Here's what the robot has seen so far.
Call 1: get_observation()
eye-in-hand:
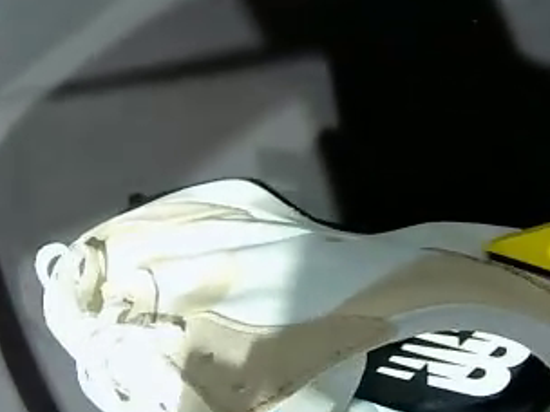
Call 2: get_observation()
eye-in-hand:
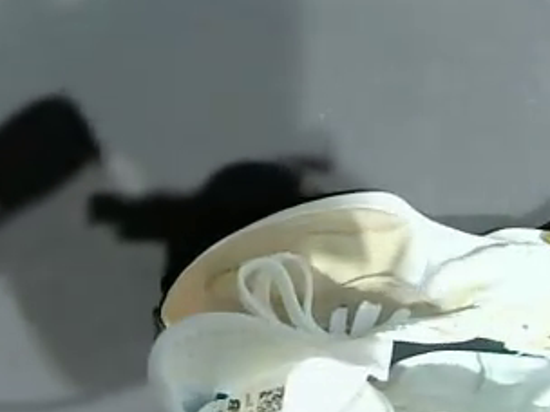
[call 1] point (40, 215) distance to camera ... 0.260 metres.
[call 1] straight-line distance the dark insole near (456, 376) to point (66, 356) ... 0.304 metres.
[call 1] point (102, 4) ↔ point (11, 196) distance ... 0.179 metres.
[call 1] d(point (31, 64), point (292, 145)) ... 0.216 metres.
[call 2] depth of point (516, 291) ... 0.217 metres.
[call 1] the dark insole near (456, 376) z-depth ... 0.126 metres.
